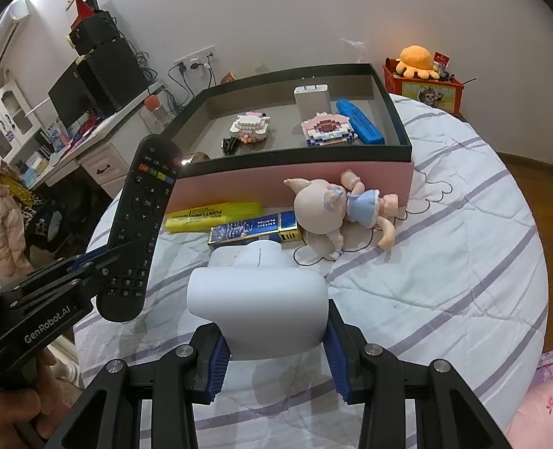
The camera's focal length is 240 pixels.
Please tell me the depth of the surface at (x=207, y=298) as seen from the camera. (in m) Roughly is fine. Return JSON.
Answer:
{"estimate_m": 0.08}
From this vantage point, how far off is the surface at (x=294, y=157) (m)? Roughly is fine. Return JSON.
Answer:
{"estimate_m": 0.17}
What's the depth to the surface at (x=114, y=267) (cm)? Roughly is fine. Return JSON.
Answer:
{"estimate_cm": 14}
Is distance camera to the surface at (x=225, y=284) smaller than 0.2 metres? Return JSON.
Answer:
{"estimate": true}
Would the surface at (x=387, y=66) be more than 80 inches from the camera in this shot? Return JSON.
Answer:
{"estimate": false}
